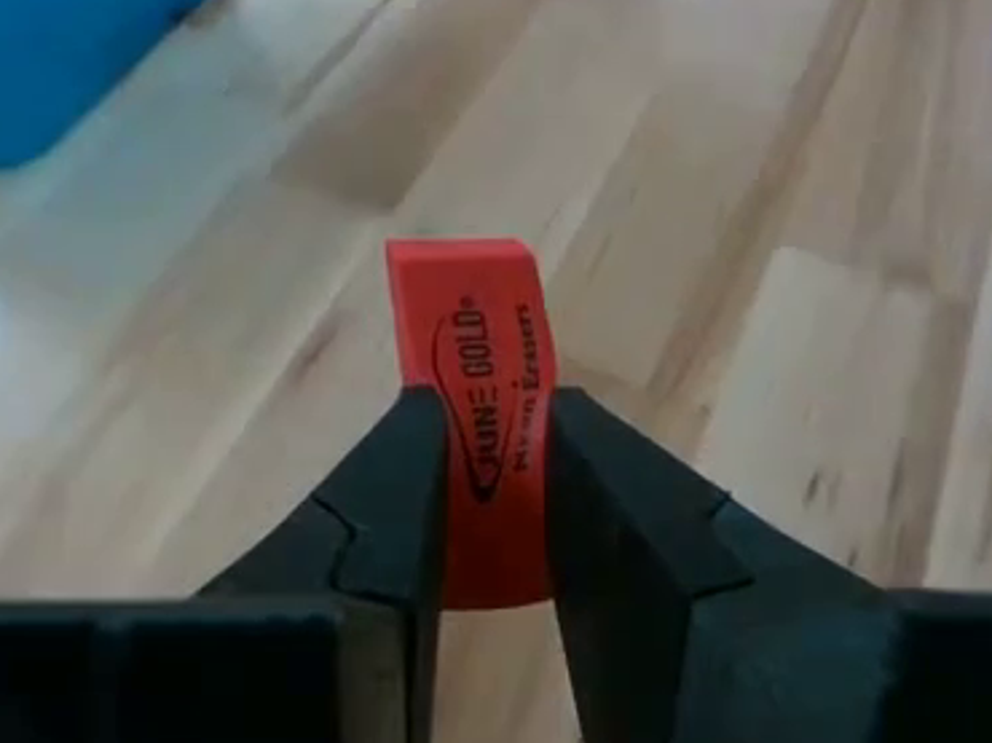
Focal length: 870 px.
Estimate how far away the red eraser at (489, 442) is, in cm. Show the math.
True span ≈ 4.7 cm
Endpoints: (461, 240), (513, 607)
Span in pixels = √((513 − 461)² + (607 − 240)²) = 371 px
Distance from the camera = focal length × true span ÷ span in pixels = 870 × 4.7 ÷ 371 = 11.0 cm
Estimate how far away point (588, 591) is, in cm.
8.0
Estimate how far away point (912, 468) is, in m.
0.171
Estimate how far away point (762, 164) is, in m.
0.221
